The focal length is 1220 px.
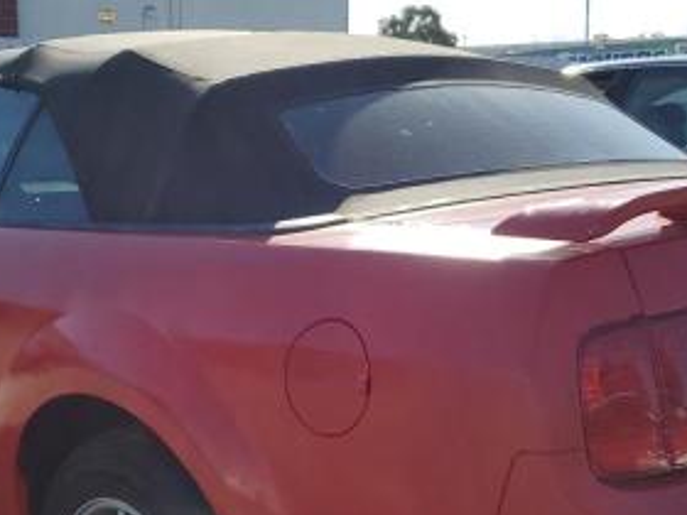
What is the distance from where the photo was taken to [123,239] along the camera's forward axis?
2635mm

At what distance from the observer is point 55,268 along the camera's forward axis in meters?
2.74

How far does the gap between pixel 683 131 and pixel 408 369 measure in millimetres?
4524

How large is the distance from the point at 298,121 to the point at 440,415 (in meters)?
1.01

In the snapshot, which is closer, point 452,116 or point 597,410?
point 597,410

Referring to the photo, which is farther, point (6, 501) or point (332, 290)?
point (6, 501)

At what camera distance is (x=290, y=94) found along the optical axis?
283 cm

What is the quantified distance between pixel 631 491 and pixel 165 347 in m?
0.97

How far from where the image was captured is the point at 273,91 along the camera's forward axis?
111 inches

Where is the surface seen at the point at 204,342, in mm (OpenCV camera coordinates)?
(-263, 161, 2313)

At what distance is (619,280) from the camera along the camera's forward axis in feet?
6.38

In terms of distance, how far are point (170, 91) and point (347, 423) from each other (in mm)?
1073

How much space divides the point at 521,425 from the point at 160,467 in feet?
2.84

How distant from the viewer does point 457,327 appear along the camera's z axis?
1.97m

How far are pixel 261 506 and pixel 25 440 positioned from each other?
34.1 inches

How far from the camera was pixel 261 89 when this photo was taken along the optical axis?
110 inches

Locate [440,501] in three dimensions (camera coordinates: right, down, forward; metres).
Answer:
(0.16, 0.40, 1.96)

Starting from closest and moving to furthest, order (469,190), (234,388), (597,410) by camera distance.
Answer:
(597,410) → (234,388) → (469,190)

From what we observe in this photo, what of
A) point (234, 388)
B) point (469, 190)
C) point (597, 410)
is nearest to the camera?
point (597, 410)

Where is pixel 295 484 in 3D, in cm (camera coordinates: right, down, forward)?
(-9, 40, 215)

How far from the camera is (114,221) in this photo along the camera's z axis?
8.95ft

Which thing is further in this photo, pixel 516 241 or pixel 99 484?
pixel 99 484

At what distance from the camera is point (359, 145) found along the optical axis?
276cm
